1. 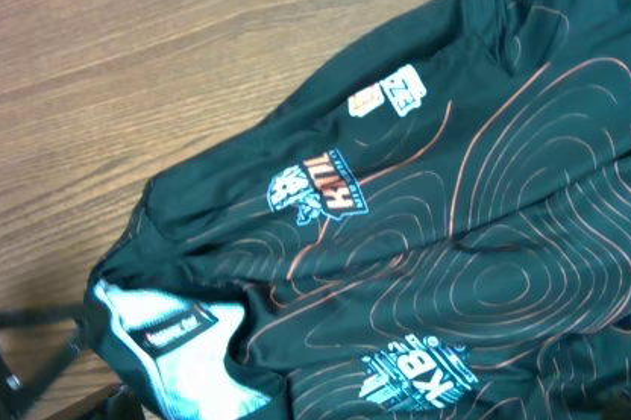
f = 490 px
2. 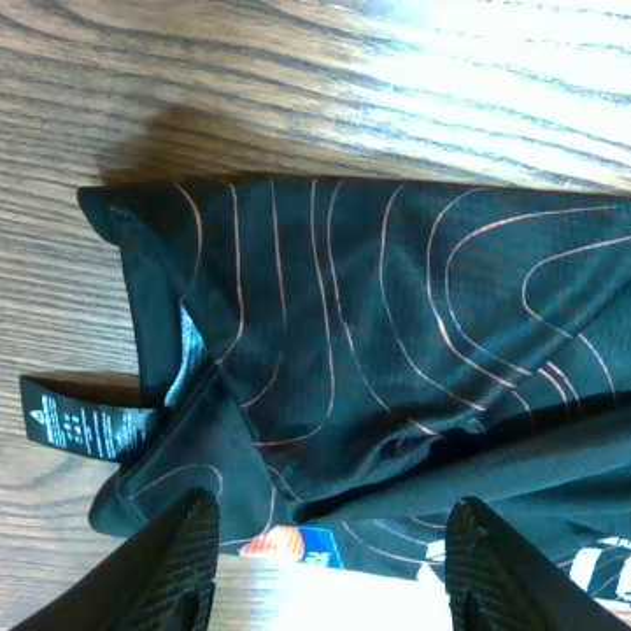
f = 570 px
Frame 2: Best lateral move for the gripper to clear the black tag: right.
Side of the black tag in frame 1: left.
